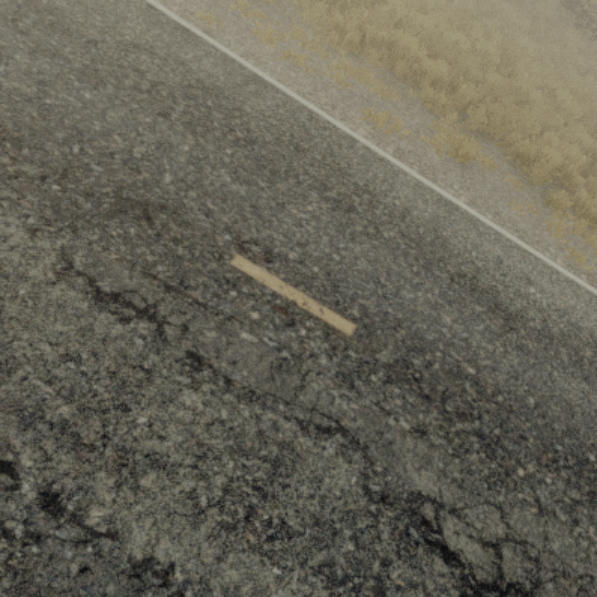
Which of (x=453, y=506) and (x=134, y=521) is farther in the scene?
(x=453, y=506)

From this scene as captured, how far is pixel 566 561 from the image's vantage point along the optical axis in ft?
14.7

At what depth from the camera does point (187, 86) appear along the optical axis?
684 cm

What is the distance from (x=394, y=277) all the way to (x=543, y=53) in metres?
10.9

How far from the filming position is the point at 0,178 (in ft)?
15.9

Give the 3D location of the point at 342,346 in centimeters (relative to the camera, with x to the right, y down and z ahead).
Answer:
(47, 54, 509)

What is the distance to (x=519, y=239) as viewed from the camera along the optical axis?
7.89 m

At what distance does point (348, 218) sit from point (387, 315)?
150cm

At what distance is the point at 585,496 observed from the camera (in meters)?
5.04

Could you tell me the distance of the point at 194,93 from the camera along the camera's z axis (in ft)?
22.3

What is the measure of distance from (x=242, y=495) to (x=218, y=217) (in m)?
3.08

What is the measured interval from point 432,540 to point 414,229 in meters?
4.19

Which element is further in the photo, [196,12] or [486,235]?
[196,12]

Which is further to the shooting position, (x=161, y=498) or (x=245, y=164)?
(x=245, y=164)

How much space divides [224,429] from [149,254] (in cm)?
194

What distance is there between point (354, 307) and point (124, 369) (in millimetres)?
2573

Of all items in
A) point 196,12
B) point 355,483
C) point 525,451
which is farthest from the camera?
point 196,12

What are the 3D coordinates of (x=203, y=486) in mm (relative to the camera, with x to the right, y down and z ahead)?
(-772, 1550, 3785)

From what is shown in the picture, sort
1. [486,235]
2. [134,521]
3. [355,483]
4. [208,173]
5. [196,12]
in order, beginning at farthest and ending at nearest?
[196,12] → [486,235] → [208,173] → [355,483] → [134,521]

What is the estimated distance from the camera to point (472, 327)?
19.8ft

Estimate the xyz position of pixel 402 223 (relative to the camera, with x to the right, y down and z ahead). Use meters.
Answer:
(1.45, -0.99, 6.83)

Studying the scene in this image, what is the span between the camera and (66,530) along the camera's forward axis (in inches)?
131

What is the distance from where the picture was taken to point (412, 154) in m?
8.47
